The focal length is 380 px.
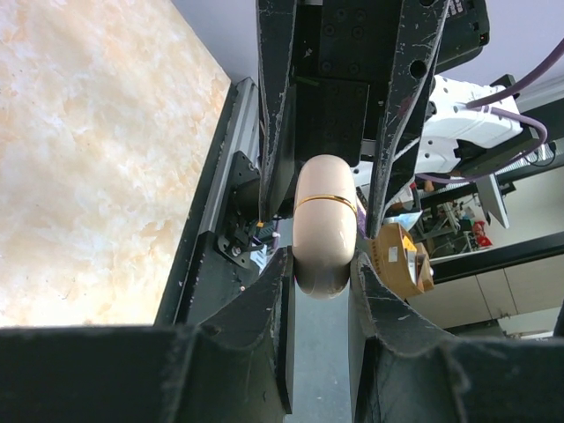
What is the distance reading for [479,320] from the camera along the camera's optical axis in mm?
4435

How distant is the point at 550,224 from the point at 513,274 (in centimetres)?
146.8

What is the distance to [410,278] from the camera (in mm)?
3181

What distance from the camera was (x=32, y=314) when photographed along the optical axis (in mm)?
311

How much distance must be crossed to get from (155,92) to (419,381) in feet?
1.762

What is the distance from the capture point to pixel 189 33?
0.638 metres

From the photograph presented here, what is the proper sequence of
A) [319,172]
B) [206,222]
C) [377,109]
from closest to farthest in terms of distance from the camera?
1. [319,172]
2. [377,109]
3. [206,222]

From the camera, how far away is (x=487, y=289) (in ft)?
13.823

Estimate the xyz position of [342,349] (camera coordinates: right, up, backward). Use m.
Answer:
(0.124, -0.281, -0.766)

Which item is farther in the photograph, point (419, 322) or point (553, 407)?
point (419, 322)

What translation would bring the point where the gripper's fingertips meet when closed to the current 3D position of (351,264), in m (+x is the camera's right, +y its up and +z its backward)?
(0.008, 0.001, 0.022)

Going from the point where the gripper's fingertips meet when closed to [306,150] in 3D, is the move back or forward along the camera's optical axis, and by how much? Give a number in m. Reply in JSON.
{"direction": "forward", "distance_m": 0.076}

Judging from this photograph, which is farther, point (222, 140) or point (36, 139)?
point (222, 140)

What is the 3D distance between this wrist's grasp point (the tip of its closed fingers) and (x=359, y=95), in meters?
0.102

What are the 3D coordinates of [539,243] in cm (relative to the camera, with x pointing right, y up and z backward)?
(281.8, -35.2, -388.0)

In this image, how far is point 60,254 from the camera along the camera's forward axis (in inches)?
13.60

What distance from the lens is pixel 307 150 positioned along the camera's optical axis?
0.737 ft

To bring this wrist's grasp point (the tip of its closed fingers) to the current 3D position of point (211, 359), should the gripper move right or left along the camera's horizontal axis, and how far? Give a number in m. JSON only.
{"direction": "left", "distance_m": 0.023}

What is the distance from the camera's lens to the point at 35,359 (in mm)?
35

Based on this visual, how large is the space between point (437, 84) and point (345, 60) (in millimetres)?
212

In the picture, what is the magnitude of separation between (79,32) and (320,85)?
361 millimetres

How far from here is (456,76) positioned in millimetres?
726

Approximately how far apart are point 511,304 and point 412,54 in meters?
4.905

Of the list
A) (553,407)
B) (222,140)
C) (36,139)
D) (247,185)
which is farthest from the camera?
(222,140)

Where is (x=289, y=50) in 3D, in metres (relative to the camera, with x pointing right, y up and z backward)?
(0.004, 0.076, -0.181)

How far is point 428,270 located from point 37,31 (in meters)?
3.993

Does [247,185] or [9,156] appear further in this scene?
[247,185]
